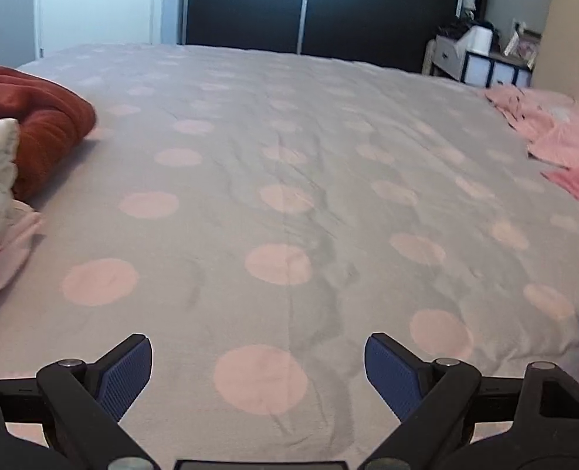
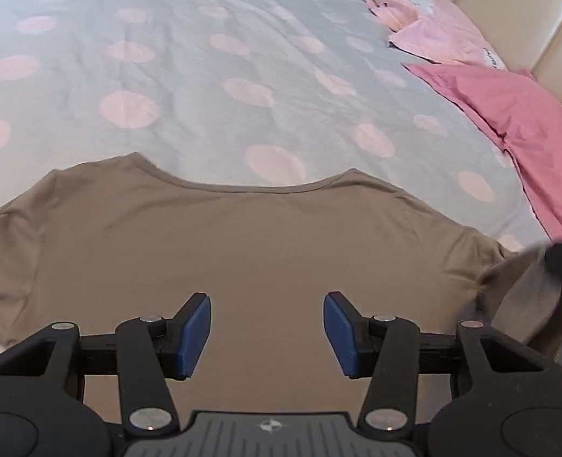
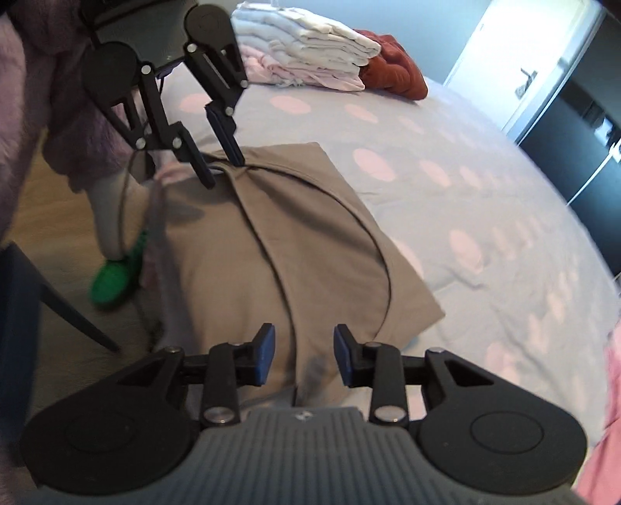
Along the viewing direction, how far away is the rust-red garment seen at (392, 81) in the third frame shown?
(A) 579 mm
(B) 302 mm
A
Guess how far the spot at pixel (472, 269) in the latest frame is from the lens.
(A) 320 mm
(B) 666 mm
A
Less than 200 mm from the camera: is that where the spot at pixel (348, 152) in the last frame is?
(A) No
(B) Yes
A
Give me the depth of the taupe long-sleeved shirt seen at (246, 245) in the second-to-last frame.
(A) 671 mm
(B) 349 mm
B
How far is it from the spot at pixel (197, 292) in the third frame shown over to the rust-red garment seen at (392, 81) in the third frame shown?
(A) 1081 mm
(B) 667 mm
B
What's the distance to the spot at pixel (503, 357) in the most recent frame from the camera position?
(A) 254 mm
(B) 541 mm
A
